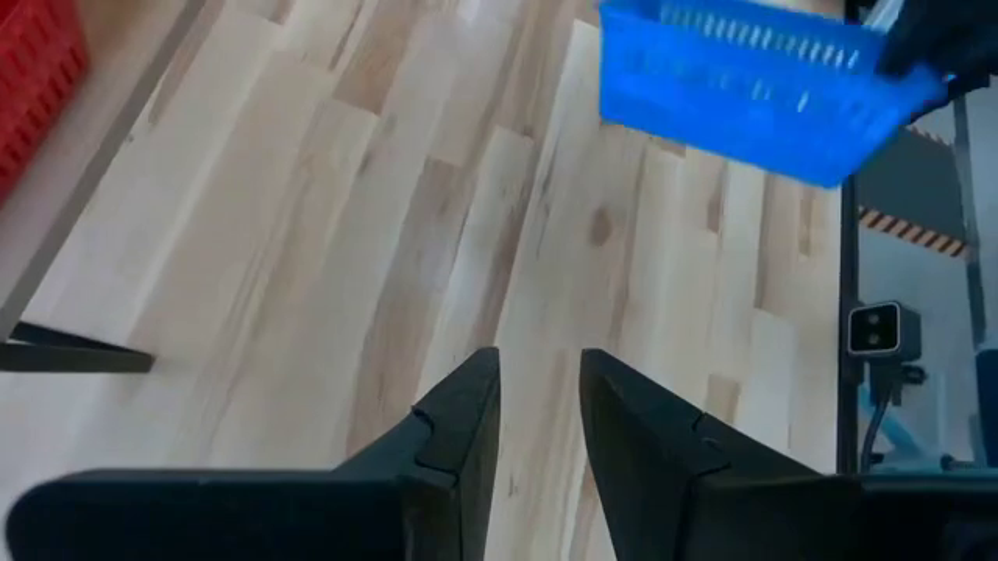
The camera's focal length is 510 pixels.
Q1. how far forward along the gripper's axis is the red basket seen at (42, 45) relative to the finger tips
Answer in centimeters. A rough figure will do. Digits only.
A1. 9

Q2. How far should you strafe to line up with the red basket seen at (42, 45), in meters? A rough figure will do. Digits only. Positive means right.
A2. -0.16

